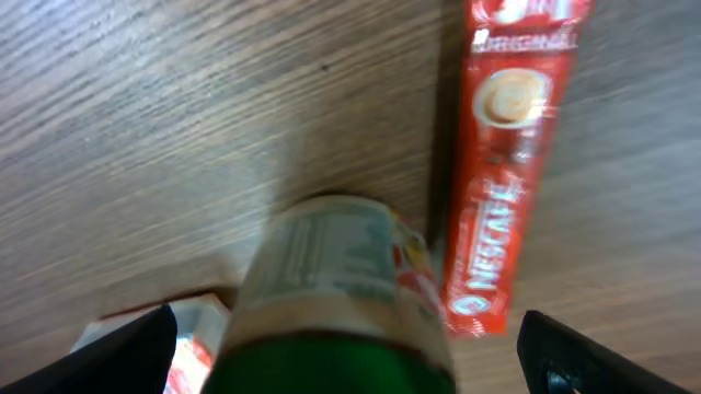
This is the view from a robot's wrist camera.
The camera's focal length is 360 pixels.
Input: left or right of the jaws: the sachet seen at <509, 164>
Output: right
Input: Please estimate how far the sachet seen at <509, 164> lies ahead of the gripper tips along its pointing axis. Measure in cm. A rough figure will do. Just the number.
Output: 3
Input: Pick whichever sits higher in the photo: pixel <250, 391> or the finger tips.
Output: the finger tips
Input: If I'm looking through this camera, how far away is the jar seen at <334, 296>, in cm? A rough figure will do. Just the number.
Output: 8
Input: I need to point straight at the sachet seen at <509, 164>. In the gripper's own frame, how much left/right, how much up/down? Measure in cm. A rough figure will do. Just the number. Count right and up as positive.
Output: [5, 4]
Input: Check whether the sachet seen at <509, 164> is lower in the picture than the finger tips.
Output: no
